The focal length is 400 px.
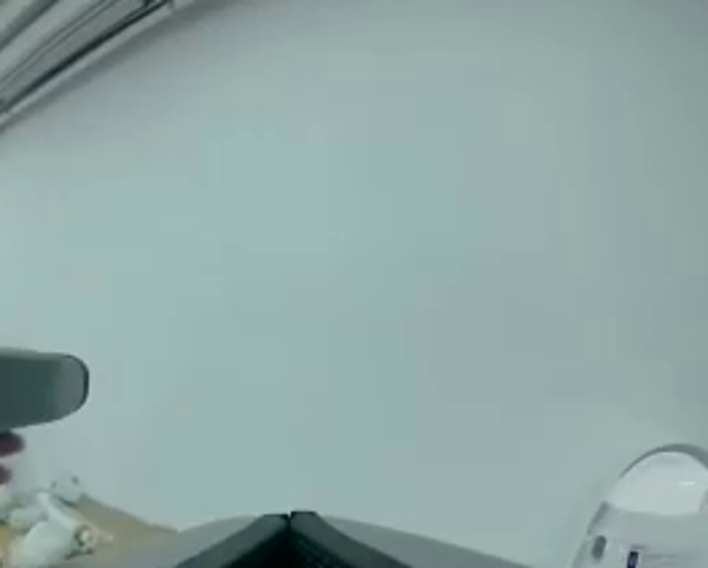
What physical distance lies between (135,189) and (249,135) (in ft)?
1.538

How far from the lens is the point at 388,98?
1.037 m

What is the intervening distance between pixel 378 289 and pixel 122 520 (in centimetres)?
92.5

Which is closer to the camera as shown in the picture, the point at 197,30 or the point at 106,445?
the point at 106,445

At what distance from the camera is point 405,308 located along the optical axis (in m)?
0.885

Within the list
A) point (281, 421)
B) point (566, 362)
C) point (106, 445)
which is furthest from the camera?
point (106, 445)

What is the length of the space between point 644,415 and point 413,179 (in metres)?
0.692

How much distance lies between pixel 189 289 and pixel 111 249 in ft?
1.376

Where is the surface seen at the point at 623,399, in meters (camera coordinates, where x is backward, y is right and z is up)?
(-0.698, 0.513, -0.208)

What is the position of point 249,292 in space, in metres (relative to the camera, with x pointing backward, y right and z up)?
(-1.023, -0.269, -0.019)

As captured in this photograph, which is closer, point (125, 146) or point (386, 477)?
point (386, 477)

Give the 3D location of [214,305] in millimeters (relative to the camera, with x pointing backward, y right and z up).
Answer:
(-1047, -375, -56)

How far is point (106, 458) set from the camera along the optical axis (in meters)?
1.042

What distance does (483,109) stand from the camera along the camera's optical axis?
0.945 meters

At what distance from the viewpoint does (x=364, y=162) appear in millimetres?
1011

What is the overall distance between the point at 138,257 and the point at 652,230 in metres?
1.367

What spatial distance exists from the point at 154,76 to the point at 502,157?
135.1 centimetres

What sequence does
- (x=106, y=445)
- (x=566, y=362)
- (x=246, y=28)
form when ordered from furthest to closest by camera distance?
(x=246, y=28), (x=106, y=445), (x=566, y=362)

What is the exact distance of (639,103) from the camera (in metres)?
0.825

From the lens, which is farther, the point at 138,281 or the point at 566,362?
the point at 138,281

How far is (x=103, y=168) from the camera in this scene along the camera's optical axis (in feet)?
4.524

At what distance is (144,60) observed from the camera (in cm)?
149.3

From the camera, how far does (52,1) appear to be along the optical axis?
1232 mm
